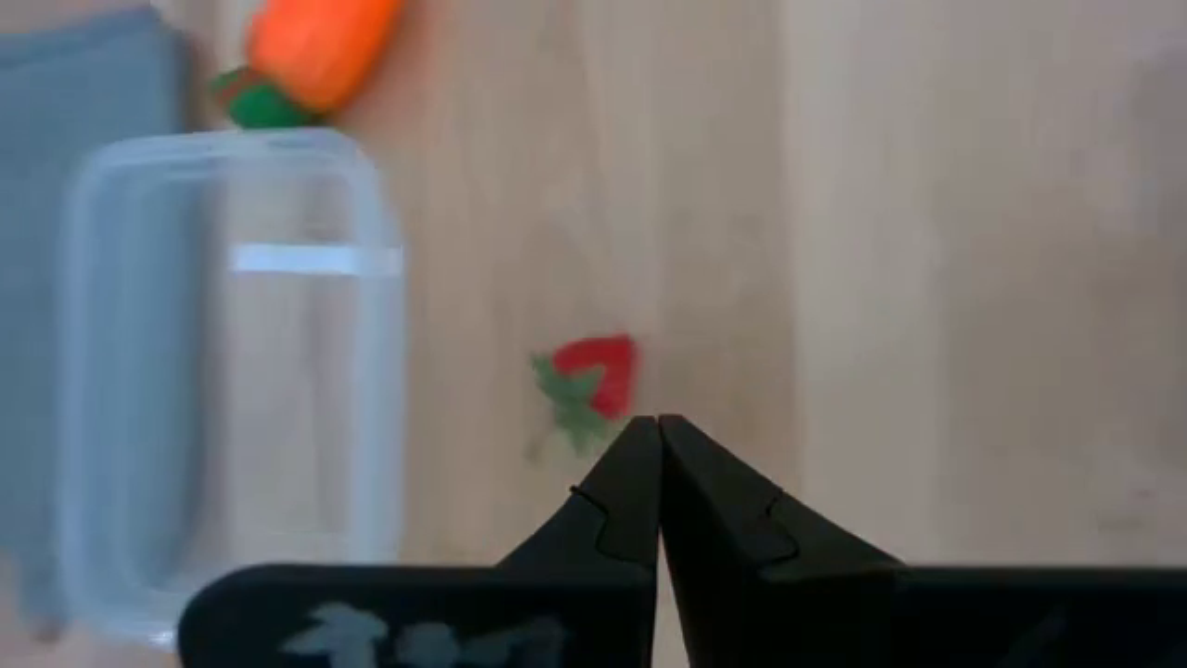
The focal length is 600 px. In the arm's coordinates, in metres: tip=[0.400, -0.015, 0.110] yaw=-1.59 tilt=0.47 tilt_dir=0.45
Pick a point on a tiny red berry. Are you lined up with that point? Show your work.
Tiny red berry: at (590, 388)
Spot straight below the gripper: (693, 407)
Gap right in the image ~ -0.036 m
Gap up in the image ~ 0.006 m
Image right, in the arm's axes = (cos(yaw), sin(yaw)) = (cos(-1.59), sin(-1.59)) = (-0.019, -1.000)
Image up, in the arm's axes = (-sin(yaw), cos(yaw)) = (1.000, -0.019)
Move = gap right * image right + gap up * image up = -0.036 * (-0.019, -1.000) + 0.006 * (1.000, -0.019) = (0.007, 0.036) m
Goal = tip + move = (0.400, -0.015) + (0.007, 0.036) = (0.407, 0.021) m
Length of the move = sqrt(0.007**2 + 0.036**2) = 0.037 m
Lined up (within 0.02 m)? 0.037 >= 0.02, so no
